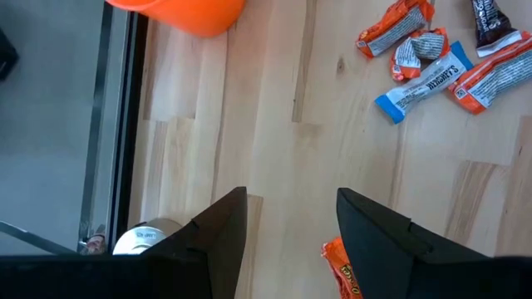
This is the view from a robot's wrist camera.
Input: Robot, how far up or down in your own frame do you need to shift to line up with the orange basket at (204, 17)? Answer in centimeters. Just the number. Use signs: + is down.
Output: -9.4
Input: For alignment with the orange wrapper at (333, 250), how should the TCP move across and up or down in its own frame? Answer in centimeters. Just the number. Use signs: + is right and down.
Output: +6.0, +14.5
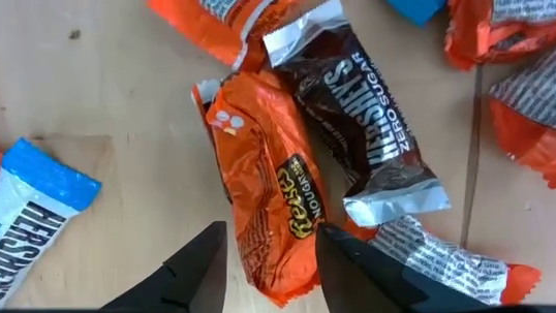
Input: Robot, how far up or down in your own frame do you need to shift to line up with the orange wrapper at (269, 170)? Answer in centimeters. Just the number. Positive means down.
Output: -2.1
